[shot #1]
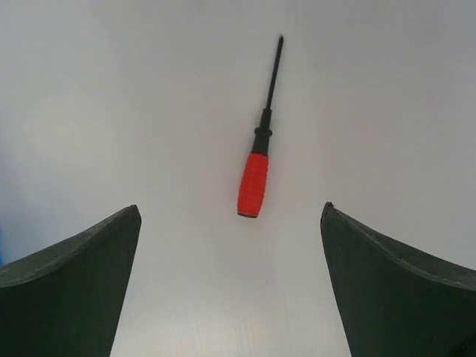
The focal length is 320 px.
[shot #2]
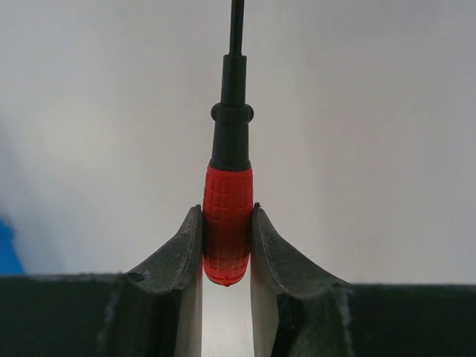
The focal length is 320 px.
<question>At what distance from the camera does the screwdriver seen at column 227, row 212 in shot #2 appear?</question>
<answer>Its depth is about 130 mm.</answer>
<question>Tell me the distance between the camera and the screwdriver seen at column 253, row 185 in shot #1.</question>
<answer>The depth is 281 mm.</answer>
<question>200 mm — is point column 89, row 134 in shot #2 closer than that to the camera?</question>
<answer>no</answer>
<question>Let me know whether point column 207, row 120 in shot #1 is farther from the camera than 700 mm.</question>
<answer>no</answer>
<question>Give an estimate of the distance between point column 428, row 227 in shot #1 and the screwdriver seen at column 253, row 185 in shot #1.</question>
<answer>Around 165 mm.</answer>
